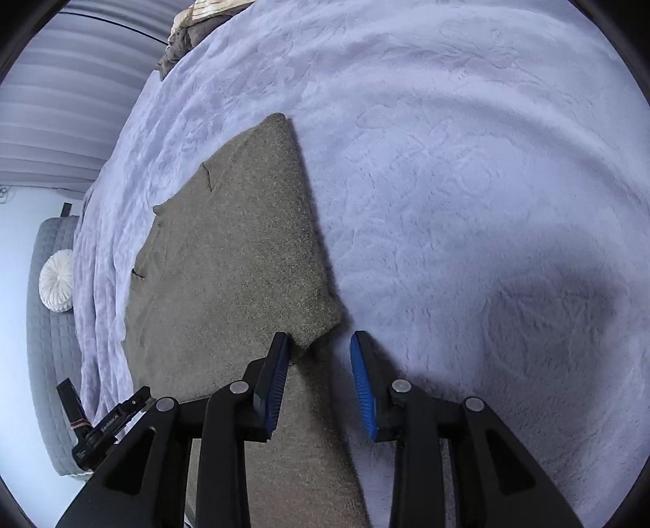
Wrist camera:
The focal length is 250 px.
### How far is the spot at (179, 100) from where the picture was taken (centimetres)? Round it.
27

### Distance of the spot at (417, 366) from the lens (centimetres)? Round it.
10

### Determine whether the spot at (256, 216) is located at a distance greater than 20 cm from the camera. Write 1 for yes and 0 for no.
0

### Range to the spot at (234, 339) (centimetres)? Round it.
16

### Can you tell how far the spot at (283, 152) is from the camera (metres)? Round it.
0.14

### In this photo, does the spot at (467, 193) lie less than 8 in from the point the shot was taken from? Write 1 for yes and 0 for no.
1

